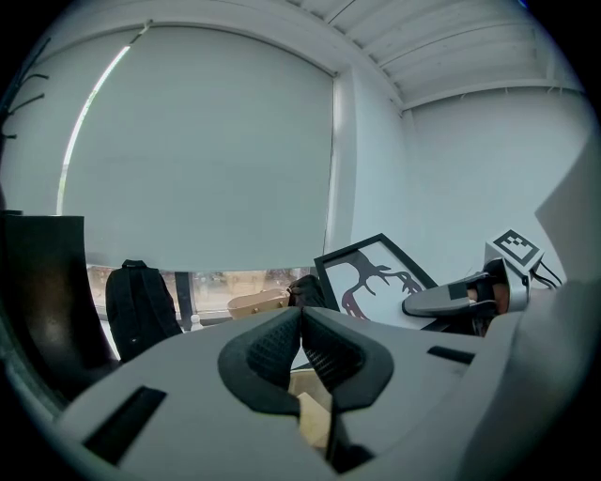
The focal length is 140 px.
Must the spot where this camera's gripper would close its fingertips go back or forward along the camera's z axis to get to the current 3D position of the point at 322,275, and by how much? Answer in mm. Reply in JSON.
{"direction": "forward", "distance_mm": 134}

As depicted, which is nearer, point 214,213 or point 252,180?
point 214,213

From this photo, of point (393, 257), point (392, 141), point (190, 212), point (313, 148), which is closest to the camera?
point (393, 257)

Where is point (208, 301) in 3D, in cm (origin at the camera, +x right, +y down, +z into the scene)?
(-67.2, 46.8, 88.7)

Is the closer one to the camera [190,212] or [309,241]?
[190,212]

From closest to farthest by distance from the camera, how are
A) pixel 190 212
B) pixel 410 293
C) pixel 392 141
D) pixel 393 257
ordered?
pixel 410 293 < pixel 393 257 < pixel 190 212 < pixel 392 141

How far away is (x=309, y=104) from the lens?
2.875 ft

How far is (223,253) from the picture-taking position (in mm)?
716

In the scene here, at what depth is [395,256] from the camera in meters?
0.22

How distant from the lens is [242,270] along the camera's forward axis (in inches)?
30.51

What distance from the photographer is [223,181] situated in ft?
2.21

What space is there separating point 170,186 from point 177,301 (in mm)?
629

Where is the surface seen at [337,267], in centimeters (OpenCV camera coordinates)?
(6.7, 5.4, 24.6)

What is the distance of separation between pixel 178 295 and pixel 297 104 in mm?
1477

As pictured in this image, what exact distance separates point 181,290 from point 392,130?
2.28 meters

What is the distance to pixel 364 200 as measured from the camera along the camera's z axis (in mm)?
927

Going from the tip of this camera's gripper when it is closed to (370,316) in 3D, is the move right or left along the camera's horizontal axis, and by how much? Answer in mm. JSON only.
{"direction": "right", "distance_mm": 85}

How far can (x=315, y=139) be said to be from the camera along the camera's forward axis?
3.083ft

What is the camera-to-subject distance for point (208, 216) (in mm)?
657

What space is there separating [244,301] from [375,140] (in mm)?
1498

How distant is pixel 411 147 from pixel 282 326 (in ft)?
7.16

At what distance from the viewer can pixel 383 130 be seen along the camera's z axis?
3.425 ft

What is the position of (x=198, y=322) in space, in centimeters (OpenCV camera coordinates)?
(-52.6, 44.6, 58.4)

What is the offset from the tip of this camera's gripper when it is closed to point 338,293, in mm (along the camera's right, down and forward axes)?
(52, 34, 97)

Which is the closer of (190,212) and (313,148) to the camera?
(190,212)

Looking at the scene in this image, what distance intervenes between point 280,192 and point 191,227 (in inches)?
21.16

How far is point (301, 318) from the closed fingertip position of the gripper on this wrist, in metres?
0.01
